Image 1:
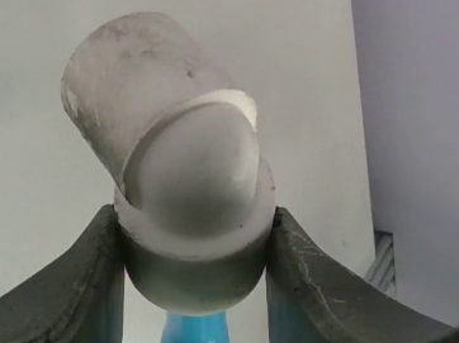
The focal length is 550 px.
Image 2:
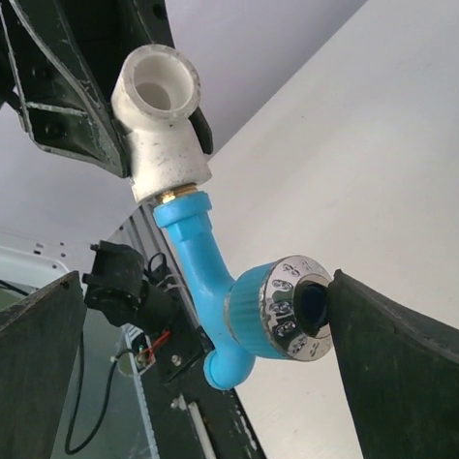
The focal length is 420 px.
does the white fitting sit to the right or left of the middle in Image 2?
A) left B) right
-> A
